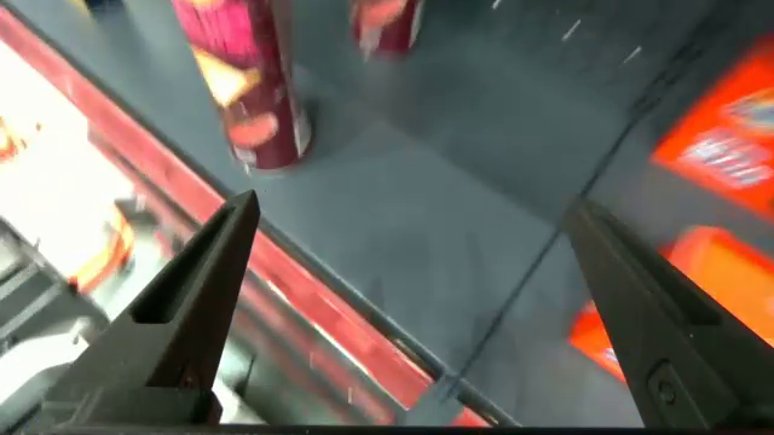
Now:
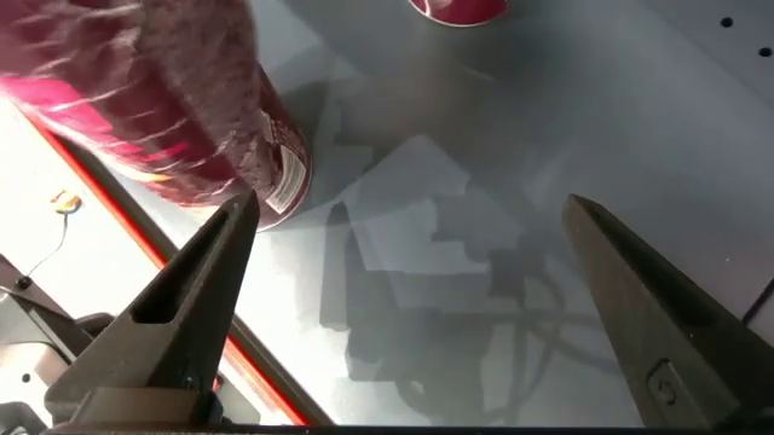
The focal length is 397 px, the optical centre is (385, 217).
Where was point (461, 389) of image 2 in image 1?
[416, 244]
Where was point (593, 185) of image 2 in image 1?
[491, 125]
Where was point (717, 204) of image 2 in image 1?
[574, 131]
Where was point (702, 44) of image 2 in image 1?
[546, 46]
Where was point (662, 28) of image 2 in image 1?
[521, 41]
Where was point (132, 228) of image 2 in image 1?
[188, 170]
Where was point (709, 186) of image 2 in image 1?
[567, 122]
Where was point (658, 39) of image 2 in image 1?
[521, 47]
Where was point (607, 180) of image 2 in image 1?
[500, 122]
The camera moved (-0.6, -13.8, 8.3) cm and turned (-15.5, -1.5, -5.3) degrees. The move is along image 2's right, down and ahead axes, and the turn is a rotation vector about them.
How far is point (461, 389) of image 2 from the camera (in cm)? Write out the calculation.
In image 1: (416, 244)
Lens distortion: small
Without the rotation = (416, 244) rotated by (15.5, 1.5, 5.3) degrees = (430, 139)
Parallax in y = 139 - 389 = -250 px
Pixels from centre = 139 - 217 = -78 px
Depth = (focal length · move down - pixels from centre · move ahead) / parallax = (397 · (-13.8) - (-78) · 8.3) / (-250) = (-5478.6 - (-647.4)) / (-250) = -4831.2 / (-250) = 19.3 cm
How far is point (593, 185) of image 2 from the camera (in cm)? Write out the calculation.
In image 1: (491, 125)
Lens distortion: small
Without the rotation = (491, 125) rotated by (15.5, 1.5, 5.3) degrees = (528, 12)
Parallax in y = 12 - 185 = -173 px
Pixels from centre = 12 - 217 = -205 px
Depth = (focal length · move down - pixels from centre · move ahead) / parallax = (397 · (-13.8) - (-205) · 8.3) / (-173) = (-5478.6 - (-1701.5)) / (-173) = -3777.1 / (-173) = 21.8 cm
